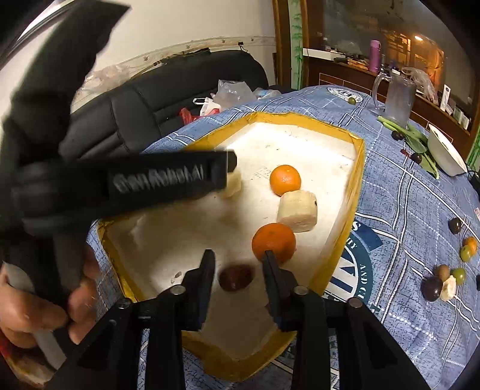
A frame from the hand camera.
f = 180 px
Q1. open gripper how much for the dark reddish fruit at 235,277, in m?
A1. Best guess: 0.030 m.

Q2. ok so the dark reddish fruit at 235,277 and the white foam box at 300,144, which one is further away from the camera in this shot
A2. It would be the white foam box.

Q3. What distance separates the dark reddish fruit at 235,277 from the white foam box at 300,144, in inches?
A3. Close to 8.6 in.

